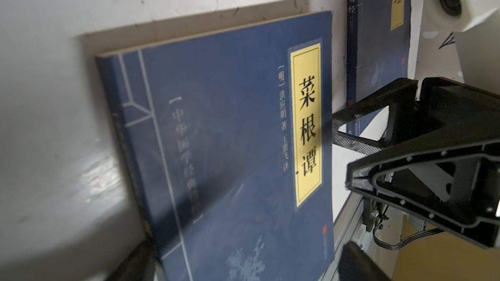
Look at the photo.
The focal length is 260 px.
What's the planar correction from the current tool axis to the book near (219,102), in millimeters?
left by 9 mm, up by 45 mm
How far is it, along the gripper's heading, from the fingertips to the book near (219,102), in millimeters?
29 mm
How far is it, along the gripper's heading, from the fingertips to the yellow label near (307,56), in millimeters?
77 mm
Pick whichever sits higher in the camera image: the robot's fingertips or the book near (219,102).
the book near (219,102)
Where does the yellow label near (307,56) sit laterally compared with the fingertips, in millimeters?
right by 37 mm
